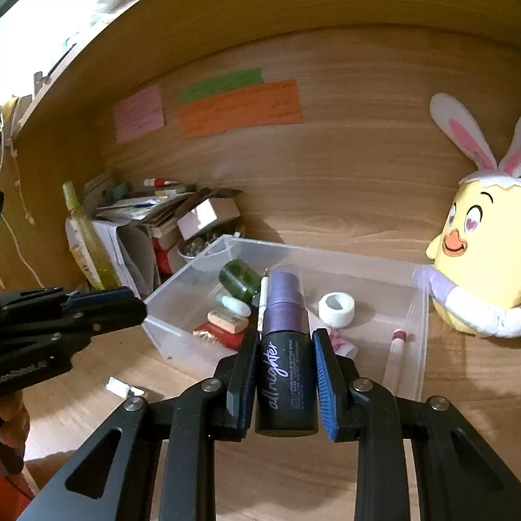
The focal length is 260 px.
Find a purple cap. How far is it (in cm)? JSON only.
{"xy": [286, 313], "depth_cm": 11.9}
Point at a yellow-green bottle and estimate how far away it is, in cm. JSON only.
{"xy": [105, 271], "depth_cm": 36.6}
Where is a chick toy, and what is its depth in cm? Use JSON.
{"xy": [488, 276], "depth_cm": 17.5}
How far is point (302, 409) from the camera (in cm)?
8.8
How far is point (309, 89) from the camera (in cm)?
26.8
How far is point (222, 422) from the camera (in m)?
0.067
